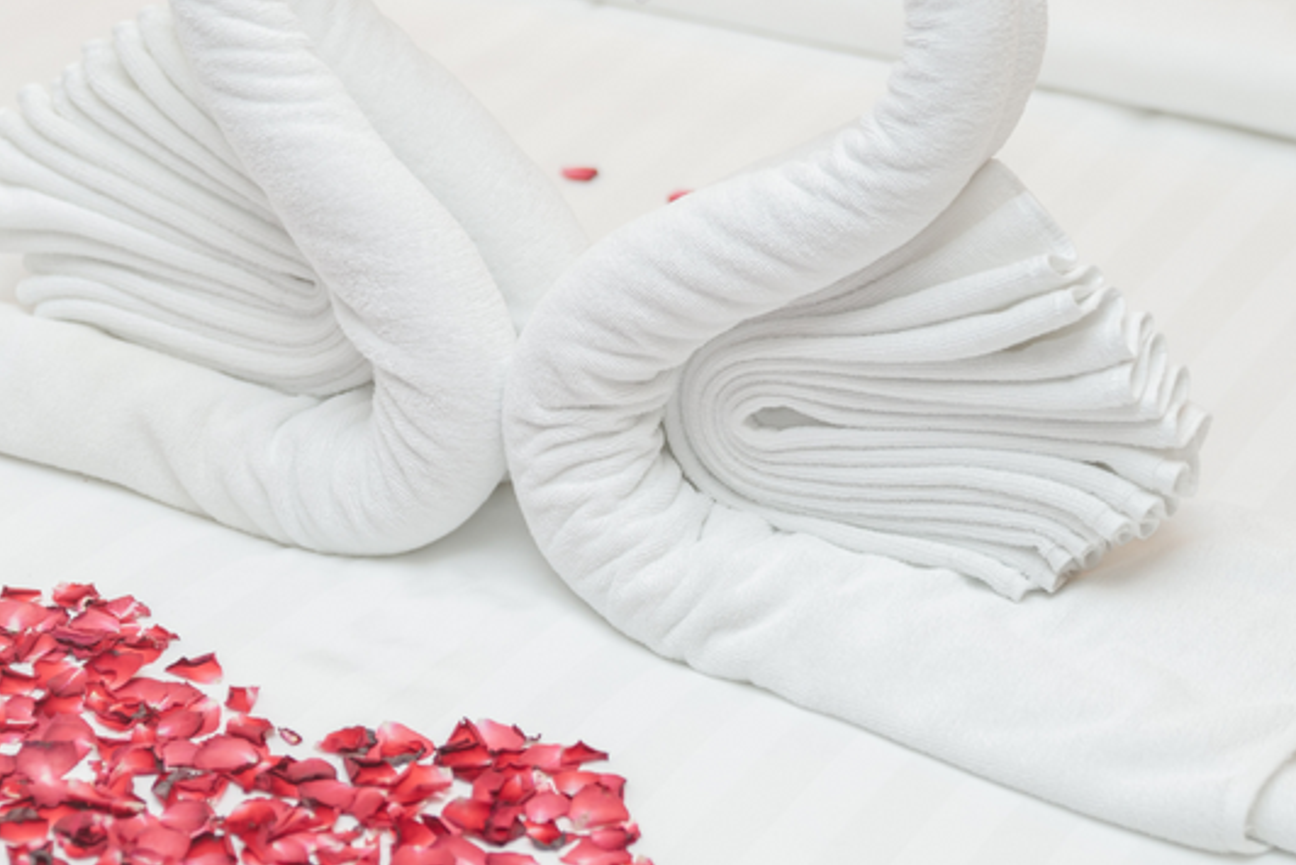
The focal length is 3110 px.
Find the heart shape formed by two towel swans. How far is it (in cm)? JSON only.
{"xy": [461, 237], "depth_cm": 139.9}
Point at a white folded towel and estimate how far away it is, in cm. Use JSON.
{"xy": [249, 181], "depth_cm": 145.0}
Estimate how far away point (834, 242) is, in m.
1.287
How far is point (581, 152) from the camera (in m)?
1.795
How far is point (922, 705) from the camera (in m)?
1.317
